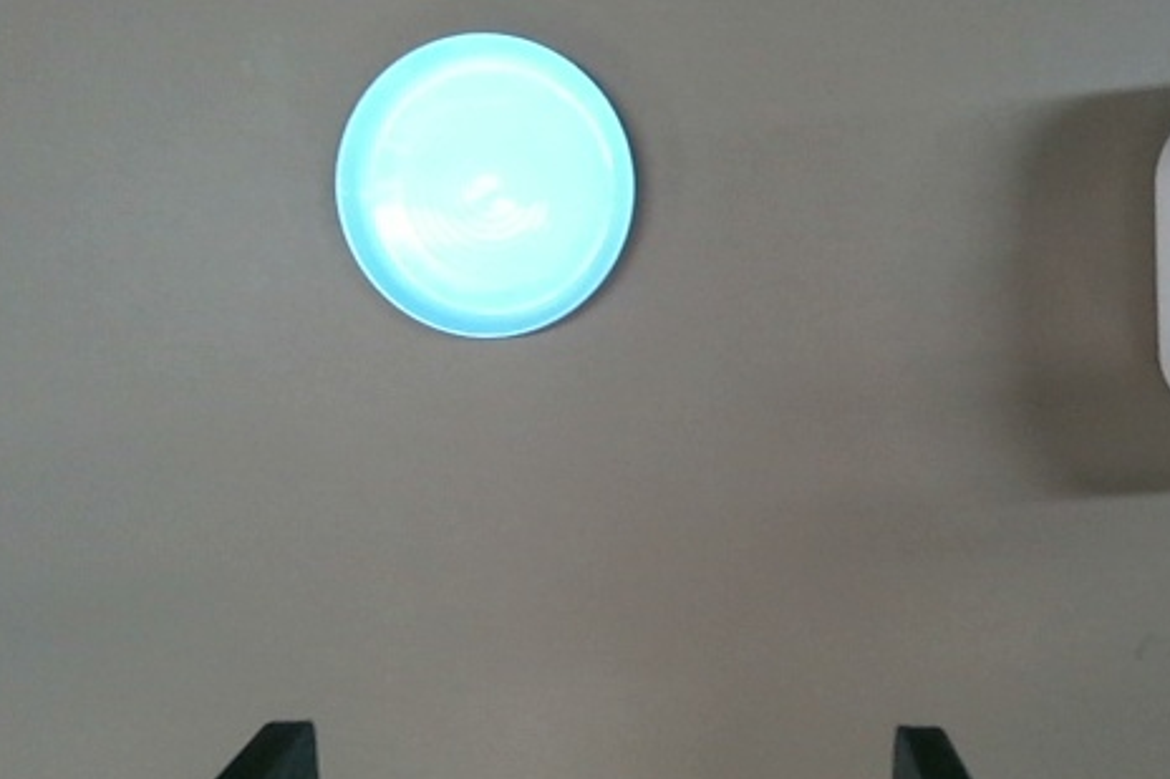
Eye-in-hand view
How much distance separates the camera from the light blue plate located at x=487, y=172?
The camera is 61.6 cm from the light blue plate located at x=487, y=172.

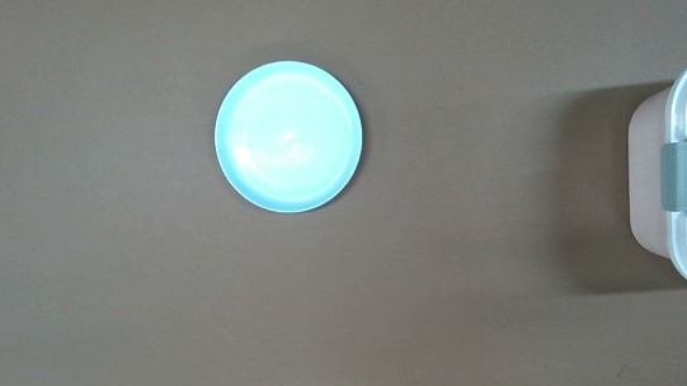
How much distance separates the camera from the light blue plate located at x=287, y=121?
The camera is 62.1 cm from the light blue plate located at x=287, y=121.

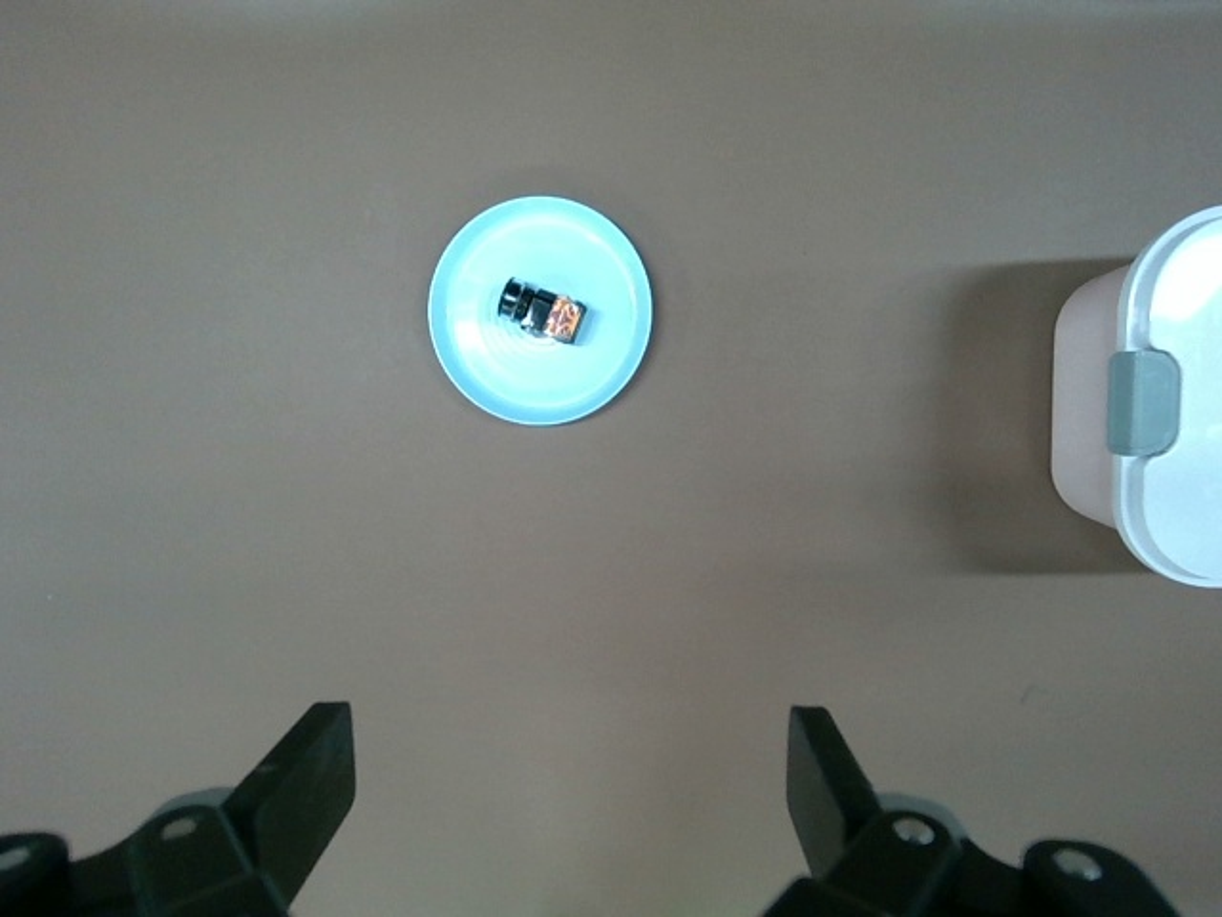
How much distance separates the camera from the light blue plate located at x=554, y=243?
The camera is 61.3 cm from the light blue plate located at x=554, y=243.

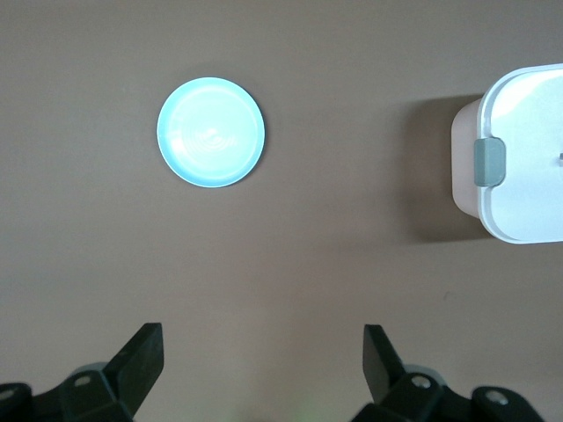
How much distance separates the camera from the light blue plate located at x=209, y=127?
The camera is 59.5 cm from the light blue plate located at x=209, y=127.

